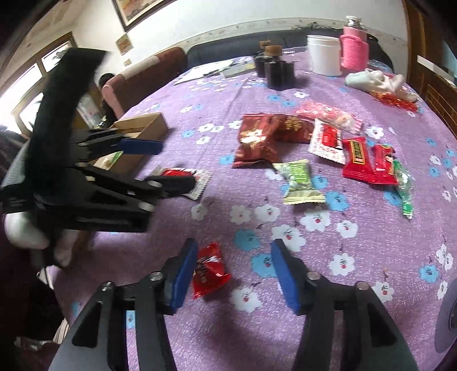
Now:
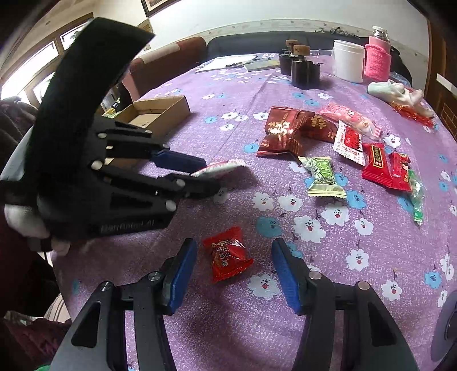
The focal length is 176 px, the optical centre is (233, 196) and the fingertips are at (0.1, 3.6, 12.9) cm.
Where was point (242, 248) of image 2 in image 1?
[220, 264]
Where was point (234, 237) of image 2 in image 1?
[211, 253]
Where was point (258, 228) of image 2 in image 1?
[236, 242]
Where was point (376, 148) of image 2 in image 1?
[356, 144]
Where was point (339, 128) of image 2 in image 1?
[315, 127]
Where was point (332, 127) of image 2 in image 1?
[308, 126]
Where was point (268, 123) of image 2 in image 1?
[240, 133]
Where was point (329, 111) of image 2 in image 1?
[305, 111]
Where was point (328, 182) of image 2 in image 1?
[303, 188]
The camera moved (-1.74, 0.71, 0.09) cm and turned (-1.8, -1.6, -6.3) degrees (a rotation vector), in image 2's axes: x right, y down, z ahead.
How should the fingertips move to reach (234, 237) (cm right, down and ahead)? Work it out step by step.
Same point in image 1: (211, 253)
Lens distortion: small
Without the rotation = (211, 253) rotated by (1.8, 1.6, 6.3) degrees = (210, 244)
Disparity in x = 210 - 234 = -24 px
Pixels from centre = 210 - 233 = -23 px
Depth = (focal length × move right - pixels from centre × move ahead) / disparity = (176 × (-1.74) - (-23) × 0.09) / (-24) = (-306.24 - (-2.07)) / (-24) = -304.17 / (-24) = 12.7 cm
Right of the camera = (x - centre x) × depth / focal length = (234 - 233) × 12.7 / 176 = 0.1 cm
Down from the camera = (y - centre y) × depth / focal length = (237 - 196) × 12.7 / 176 = 3.0 cm
From the fingertips = (right, down, depth) - fingertips = (0.1, 3.0, 12.7) - (0.1, 3.6, 12.9) = (0.0, -0.6, -0.2) cm
Would closing now pinch that exact spot? yes
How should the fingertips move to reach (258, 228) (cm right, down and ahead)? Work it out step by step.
Same point in image 1: (236, 242)
Lens distortion: small
Without the rotation = (236, 242) rotated by (1.8, 1.6, 6.3) degrees = (236, 236)
Disparity in x = 236 - 258 = -22 px
Pixels from centre = 236 - 233 = 3 px
Depth = (focal length × move right - pixels from centre × move ahead) / disparity = (176 × (-1.74) - 3 × 0.09) / (-22) = (-306.24 - 0.27) / (-22) = -306.51 / (-22) = 13.9 cm
Right of the camera = (x - centre x) × depth / focal length = (258 - 233) × 13.9 / 176 = 2.0 cm
Down from the camera = (y - centre y) × depth / focal length = (228 - 196) × 13.9 / 176 = 2.5 cm
From the fingertips = (right, down, depth) - fingertips = (2.0, 2.5, 13.9) - (0.1, 3.6, 12.9) = (1.9, -1.1, 1.0) cm
Would closing now pinch that exact spot? maybe
